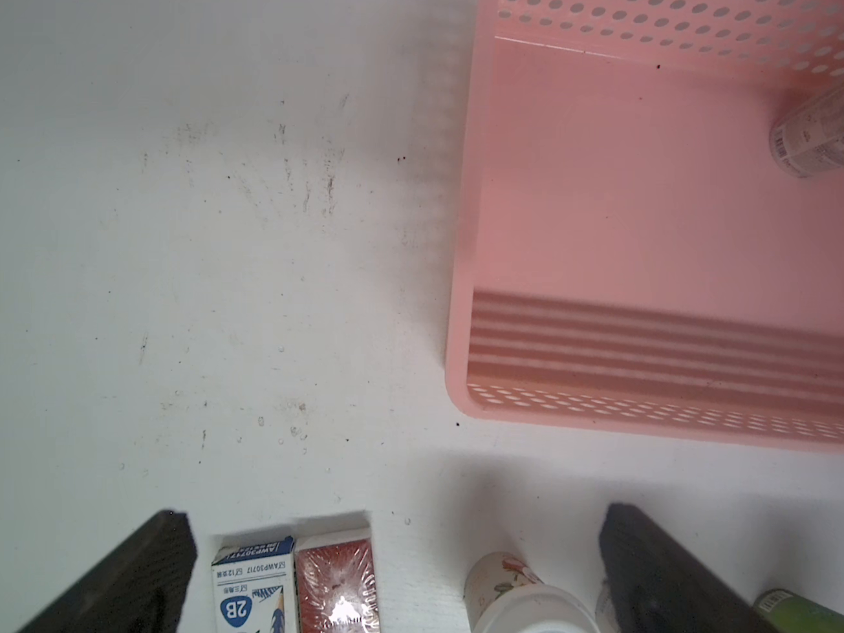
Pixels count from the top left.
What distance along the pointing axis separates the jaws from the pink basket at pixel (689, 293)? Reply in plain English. It's 21.2cm.
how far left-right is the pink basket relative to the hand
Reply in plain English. That's 20.7cm to the right.
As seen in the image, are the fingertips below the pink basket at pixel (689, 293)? Yes.
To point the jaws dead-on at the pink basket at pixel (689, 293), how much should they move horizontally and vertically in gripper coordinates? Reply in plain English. The gripper should go 20.7cm to the right and 6.0cm down.
